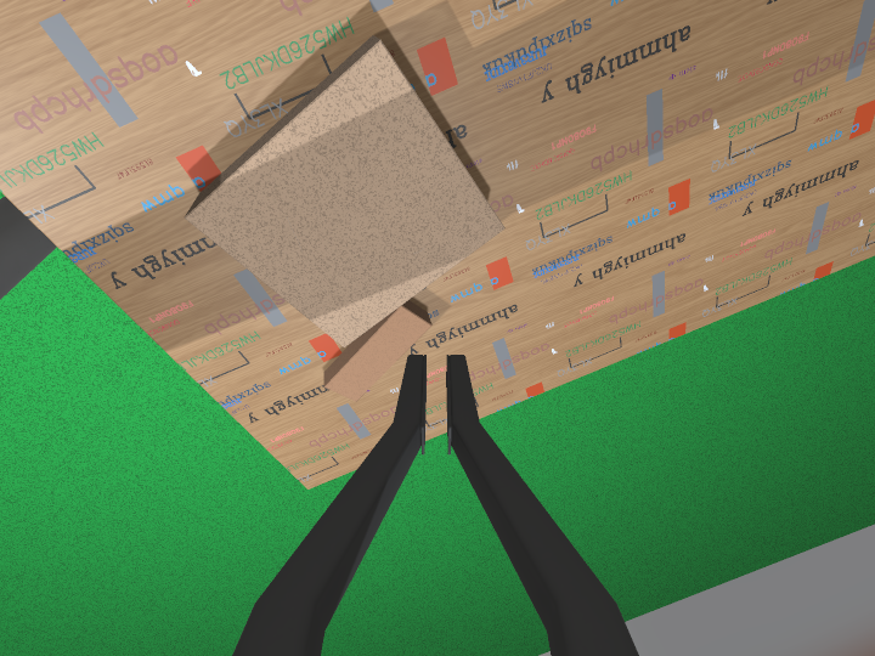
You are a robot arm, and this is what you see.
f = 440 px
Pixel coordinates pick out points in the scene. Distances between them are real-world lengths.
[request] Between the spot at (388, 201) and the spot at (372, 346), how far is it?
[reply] 136 mm
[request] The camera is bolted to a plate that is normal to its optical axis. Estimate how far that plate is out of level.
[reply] 38°
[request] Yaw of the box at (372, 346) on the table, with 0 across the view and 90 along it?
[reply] 46°
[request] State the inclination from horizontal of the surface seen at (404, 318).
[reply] 0°
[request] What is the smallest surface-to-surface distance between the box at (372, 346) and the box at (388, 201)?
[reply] 13 mm
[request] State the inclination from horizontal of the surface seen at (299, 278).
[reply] 0°
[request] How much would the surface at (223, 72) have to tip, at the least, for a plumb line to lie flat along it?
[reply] 90°
